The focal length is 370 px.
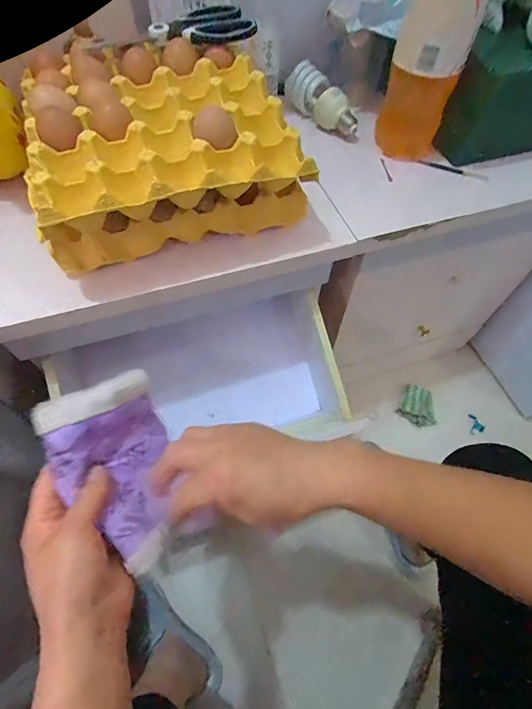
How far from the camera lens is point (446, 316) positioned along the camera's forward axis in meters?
0.808

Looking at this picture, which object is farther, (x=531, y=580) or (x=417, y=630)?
(x=417, y=630)

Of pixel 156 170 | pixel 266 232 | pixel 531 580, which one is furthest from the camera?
pixel 266 232

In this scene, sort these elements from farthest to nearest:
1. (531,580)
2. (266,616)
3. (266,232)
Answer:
1. (266,616)
2. (266,232)
3. (531,580)

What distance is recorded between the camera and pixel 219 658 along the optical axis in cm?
62.2

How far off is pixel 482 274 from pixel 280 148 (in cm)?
51.5

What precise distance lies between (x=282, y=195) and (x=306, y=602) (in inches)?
26.16

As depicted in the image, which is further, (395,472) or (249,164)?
(249,164)

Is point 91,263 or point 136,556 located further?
point 91,263

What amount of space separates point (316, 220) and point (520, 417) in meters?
0.752

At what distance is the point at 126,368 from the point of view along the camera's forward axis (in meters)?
0.535

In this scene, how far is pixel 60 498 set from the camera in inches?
10.52

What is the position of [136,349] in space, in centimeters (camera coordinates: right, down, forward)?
(-18.9, -0.7, 53.7)

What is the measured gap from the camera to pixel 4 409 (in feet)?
1.396

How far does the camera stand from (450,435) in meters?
0.816

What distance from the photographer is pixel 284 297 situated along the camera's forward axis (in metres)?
0.553

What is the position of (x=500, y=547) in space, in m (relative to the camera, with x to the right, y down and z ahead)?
(0.166, 0.137, 0.262)

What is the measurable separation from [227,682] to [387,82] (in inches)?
37.08

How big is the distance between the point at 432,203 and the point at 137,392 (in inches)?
22.08

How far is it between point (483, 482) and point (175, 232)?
0.391m

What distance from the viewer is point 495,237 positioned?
0.615m

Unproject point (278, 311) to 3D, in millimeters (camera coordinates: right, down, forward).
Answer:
(19, -66, 564)

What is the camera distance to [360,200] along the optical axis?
2.258 feet
